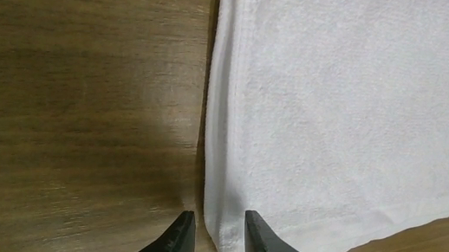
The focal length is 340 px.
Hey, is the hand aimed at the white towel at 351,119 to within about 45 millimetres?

no

